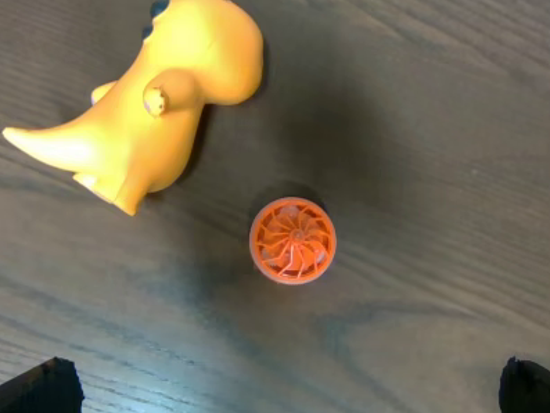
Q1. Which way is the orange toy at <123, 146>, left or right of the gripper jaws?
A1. Left

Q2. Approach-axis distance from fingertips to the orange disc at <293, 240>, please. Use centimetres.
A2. ~15.9 centimetres

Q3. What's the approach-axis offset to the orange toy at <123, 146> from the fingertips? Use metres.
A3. ~0.150 metres

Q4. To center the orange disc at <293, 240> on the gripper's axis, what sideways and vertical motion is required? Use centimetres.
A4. Right by 0.4 centimetres, down by 5.0 centimetres

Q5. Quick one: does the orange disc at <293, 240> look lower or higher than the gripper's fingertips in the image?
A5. Higher

